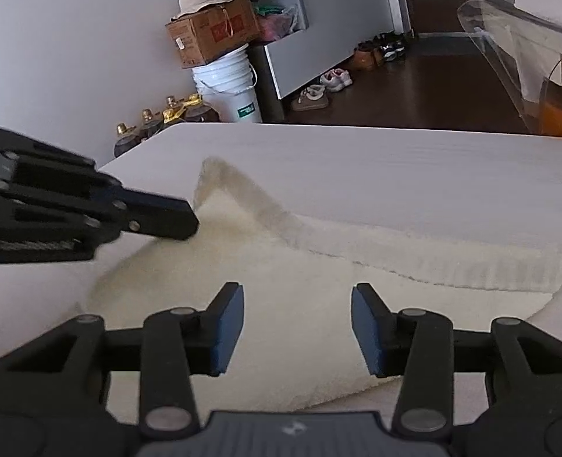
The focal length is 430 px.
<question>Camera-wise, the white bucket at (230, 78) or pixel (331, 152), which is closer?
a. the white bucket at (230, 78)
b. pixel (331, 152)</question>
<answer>b</answer>
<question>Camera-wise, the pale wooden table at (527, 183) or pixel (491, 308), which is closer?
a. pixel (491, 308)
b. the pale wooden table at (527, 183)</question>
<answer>a</answer>
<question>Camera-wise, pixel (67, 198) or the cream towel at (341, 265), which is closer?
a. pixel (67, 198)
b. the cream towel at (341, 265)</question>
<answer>a</answer>
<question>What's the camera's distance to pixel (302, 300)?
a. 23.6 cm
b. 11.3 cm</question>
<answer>a</answer>
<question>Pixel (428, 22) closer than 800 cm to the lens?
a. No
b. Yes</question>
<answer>b</answer>
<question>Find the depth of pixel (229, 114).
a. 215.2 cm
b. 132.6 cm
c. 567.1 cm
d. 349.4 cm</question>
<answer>a</answer>
